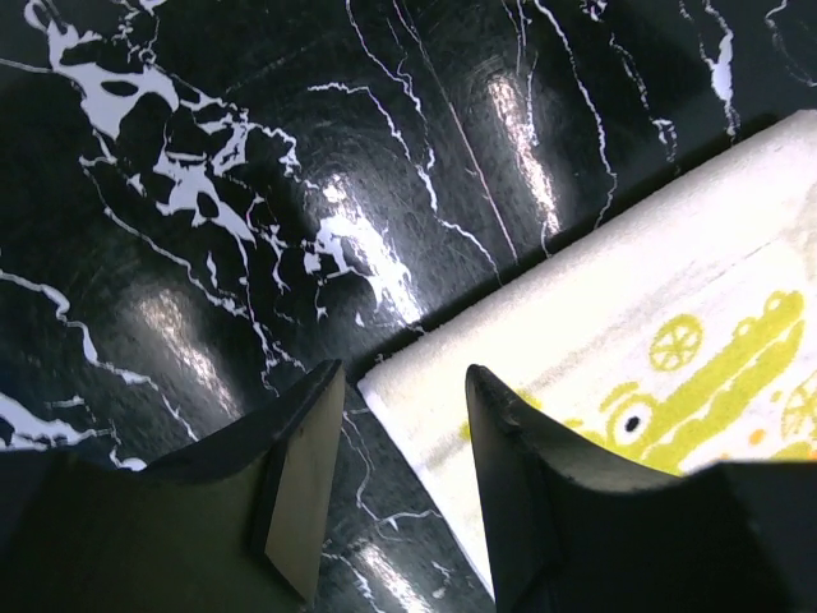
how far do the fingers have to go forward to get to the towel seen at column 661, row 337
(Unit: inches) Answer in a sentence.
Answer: Projected onto the approach axis, the distance from the fingertips to the towel seen at column 661, row 337 comes to 2.8 in.
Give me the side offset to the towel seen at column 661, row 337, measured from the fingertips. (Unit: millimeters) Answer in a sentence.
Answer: Seen from the wrist camera, the towel seen at column 661, row 337 is offset from the fingertips by 128 mm right.
